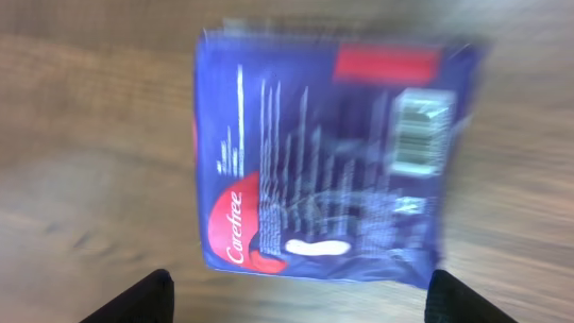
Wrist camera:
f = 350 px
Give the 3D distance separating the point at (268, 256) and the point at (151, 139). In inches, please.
About 5.3 inches, straight-line.
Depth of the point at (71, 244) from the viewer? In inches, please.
Roughly 12.6 inches from the viewpoint.
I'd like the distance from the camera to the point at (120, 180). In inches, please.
About 10.6 inches from the camera.
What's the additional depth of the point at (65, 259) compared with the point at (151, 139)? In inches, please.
3.4 inches behind.
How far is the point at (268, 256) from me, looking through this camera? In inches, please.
6.5 inches from the camera.
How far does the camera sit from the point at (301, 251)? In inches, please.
6.2 inches, roughly.
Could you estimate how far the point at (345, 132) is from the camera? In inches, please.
It's about 5.4 inches away.
